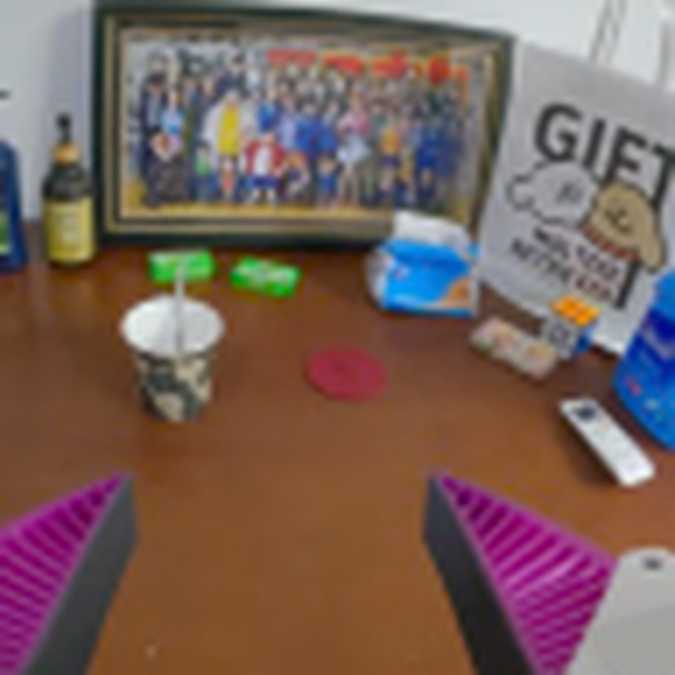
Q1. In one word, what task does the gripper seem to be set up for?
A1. Grasping

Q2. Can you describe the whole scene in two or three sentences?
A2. Two gripper jaws with ridged purple inner faces reach over a brown tabletop holding a patterned cup, a flat red disc, green packets, a blue and white pack and other small items. Behind them, a framed group photo and a pale bag with a cartoon print stand near a white wall, with bottles at the sides.

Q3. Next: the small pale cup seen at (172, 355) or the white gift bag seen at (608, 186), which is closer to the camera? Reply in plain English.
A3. The small pale cup, it seems.

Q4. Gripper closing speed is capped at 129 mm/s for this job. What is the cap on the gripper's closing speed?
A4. 129 mm/s

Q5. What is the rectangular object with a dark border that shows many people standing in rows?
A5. It is a framed group photo.

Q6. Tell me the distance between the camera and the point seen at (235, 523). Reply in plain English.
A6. The depth is 50.5 cm.

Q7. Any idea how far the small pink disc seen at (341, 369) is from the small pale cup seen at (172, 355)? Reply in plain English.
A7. About 22.4 cm.

